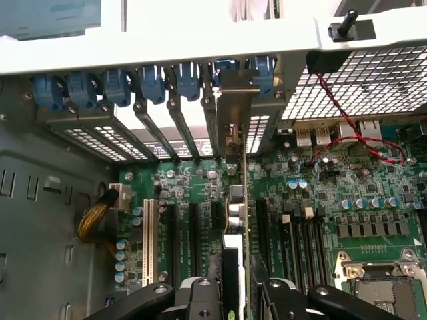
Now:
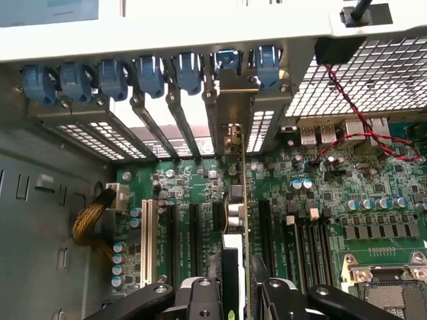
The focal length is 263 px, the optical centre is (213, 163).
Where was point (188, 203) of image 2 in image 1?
[188, 202]
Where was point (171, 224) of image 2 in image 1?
[172, 222]
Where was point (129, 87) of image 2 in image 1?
[132, 94]
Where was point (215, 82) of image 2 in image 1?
[214, 89]
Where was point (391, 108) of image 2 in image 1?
[382, 111]
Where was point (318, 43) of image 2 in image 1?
[309, 54]
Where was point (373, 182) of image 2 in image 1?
[366, 182]
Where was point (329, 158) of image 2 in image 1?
[324, 159]
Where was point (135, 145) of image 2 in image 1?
[137, 146]
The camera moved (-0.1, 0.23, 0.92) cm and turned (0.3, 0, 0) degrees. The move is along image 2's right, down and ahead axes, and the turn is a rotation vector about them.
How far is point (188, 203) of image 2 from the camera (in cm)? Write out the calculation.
Same point in image 1: (188, 202)
Lens distortion: small
Corrected for the turn = (188, 202) rotated by (-0.3, 0, 0) degrees = (188, 203)
Shift in x = 188 - 188 = 0 px, too small to triangulate
Depth ~ 23.9 cm
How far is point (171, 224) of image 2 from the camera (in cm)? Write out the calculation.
Same point in image 1: (172, 222)
Lens distortion: small
Corrected for the turn = (172, 222) rotated by (-0.3, 0, 0) degrees = (172, 223)
Shift in x = 172 - 171 = 1 px, too small to triangulate
Depth ~ 23.4 cm
